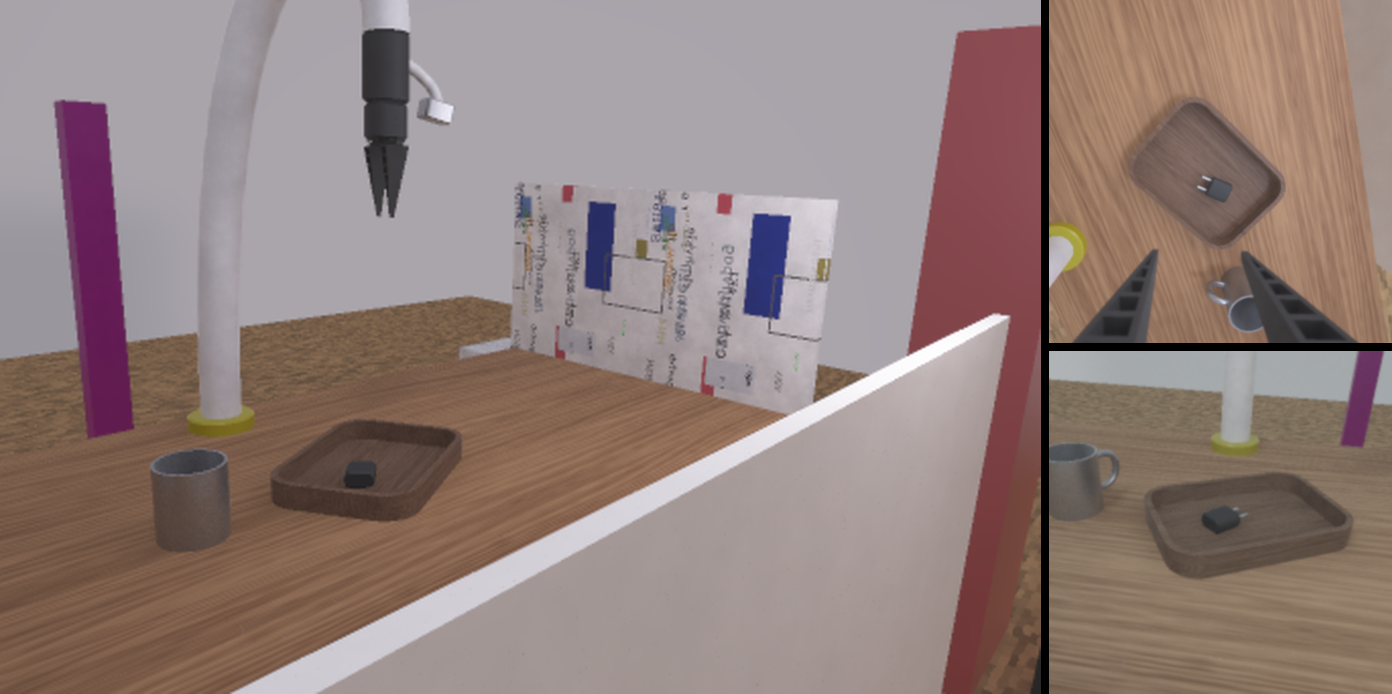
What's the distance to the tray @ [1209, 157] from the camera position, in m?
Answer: 0.432
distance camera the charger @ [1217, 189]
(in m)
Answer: 0.425
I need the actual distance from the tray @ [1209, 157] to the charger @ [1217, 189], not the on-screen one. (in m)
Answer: 0.056
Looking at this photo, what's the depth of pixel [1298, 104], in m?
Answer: 0.443
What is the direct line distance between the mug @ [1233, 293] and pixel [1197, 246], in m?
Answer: 0.100
